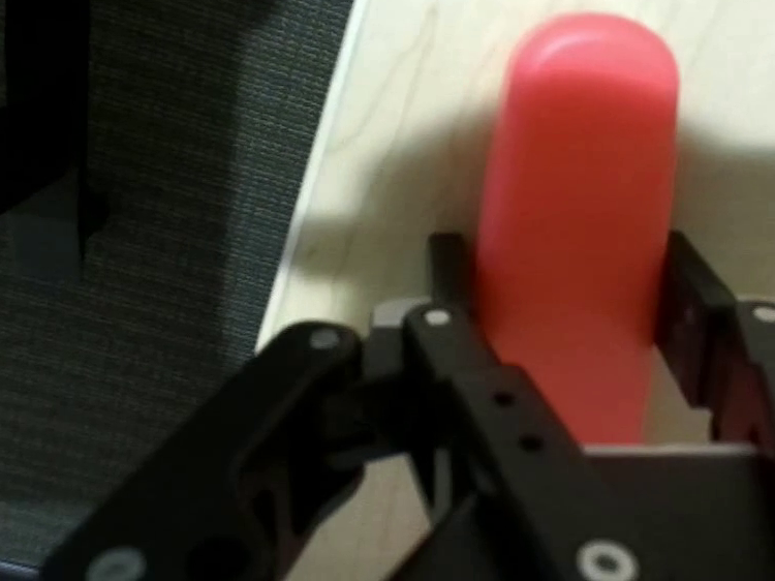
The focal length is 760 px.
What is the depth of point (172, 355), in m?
1.081
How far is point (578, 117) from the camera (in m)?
0.147
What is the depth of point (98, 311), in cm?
105.8
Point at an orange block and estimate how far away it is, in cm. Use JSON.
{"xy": [581, 220], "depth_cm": 15.2}
